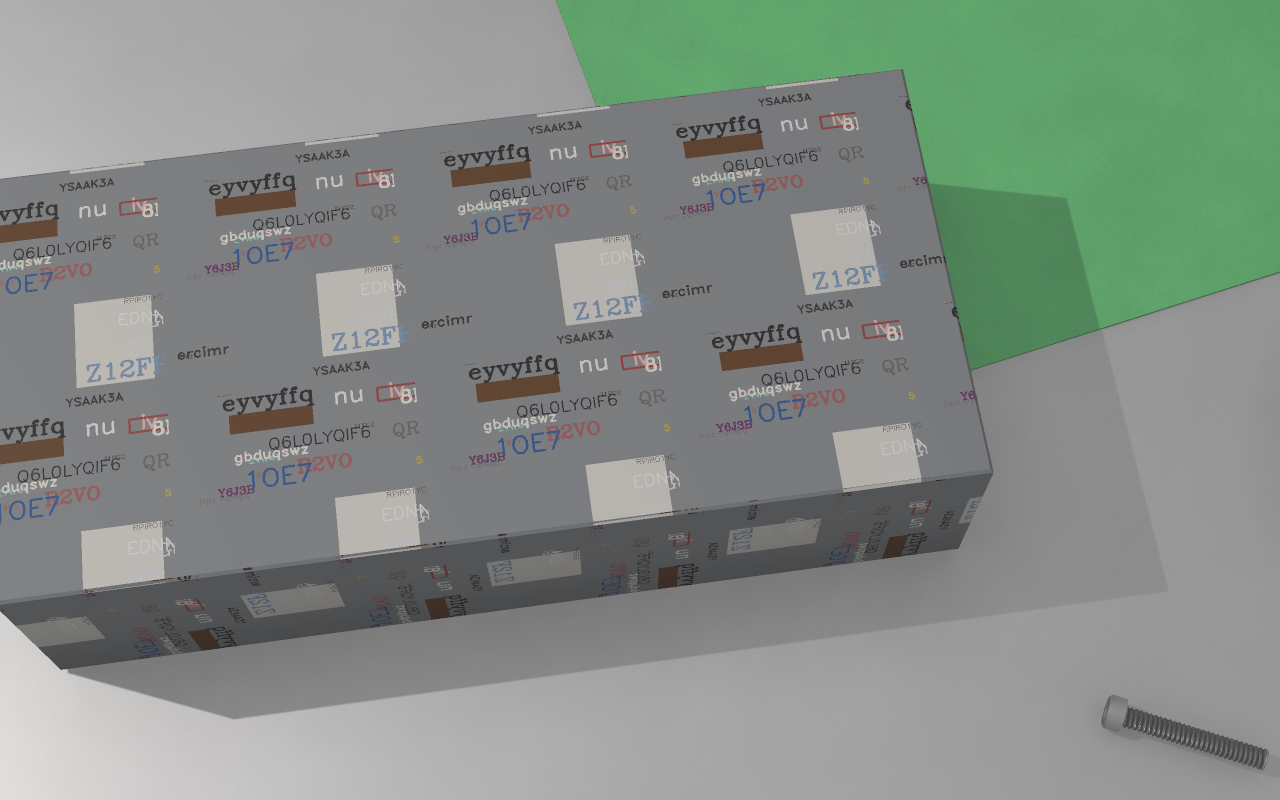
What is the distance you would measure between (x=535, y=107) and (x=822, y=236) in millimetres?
128

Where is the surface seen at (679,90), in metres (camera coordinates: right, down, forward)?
(0.012, -0.096, 0.607)

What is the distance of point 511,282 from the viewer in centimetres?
51.3

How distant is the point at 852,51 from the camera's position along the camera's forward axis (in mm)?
613

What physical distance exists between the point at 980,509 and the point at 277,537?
0.198m

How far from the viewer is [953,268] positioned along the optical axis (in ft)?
1.914

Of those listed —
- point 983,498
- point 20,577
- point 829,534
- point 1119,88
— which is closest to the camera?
point 20,577

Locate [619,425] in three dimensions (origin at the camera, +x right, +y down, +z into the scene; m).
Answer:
(-0.005, 0.006, 0.498)

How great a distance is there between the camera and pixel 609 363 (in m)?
0.504

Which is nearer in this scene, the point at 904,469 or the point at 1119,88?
the point at 904,469

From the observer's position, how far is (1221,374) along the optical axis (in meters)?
0.571

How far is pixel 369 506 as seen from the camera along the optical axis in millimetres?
489

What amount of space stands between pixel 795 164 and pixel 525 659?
6.03 inches

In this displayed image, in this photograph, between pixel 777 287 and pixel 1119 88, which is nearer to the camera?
pixel 777 287

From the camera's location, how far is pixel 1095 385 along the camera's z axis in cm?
57.0

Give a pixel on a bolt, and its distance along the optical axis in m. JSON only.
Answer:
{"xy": [1180, 733], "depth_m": 0.523}

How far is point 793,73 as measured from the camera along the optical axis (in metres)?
0.610
